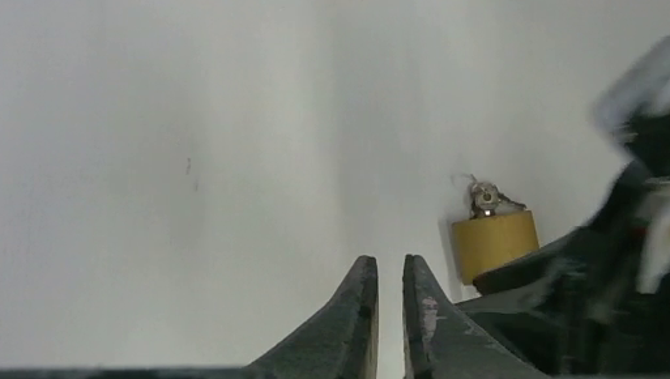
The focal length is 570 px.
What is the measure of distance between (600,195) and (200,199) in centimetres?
33.0

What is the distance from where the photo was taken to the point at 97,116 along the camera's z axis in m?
0.453

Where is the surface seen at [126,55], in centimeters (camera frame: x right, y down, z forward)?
(-16.3, -10.5, 46.5)

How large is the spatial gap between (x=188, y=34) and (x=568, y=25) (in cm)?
33.2

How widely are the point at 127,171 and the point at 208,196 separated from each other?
63mm

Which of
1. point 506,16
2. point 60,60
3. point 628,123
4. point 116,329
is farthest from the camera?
point 506,16

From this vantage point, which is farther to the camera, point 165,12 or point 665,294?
point 165,12

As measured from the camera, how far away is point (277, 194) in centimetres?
44.8

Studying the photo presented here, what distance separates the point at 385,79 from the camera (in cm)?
47.5

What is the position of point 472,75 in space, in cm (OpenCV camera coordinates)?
(11.9, -9.9, 48.0)

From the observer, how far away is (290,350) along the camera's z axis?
88 mm

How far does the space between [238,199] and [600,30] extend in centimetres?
35.7

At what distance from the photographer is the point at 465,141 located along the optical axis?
0.467 metres

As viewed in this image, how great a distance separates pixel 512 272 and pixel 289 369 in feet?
0.752

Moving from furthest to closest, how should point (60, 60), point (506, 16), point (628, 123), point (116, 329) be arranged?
point (506, 16), point (60, 60), point (116, 329), point (628, 123)

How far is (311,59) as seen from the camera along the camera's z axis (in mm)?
474

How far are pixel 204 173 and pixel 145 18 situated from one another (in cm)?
13.6

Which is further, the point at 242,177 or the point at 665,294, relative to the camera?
the point at 242,177

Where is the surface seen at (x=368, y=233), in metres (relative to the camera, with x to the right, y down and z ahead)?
(0.028, 0.035, 0.446)

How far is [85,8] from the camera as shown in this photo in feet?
1.545

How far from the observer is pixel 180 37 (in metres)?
0.471

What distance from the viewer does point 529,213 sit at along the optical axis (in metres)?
0.444

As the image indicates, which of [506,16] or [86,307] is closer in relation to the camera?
[86,307]
